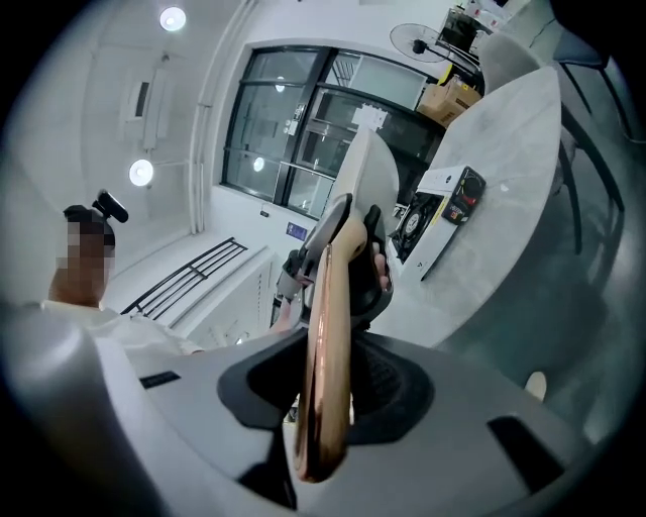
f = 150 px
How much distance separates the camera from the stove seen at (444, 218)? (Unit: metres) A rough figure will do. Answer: 0.30 m
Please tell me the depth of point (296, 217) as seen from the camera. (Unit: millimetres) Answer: 2961 mm
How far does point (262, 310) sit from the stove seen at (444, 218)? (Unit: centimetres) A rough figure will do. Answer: 488 cm
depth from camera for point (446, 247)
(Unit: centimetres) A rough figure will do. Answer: 35 cm
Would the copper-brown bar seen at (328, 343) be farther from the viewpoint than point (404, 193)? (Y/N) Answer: N
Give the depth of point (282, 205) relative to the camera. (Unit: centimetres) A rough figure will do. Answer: 318 cm
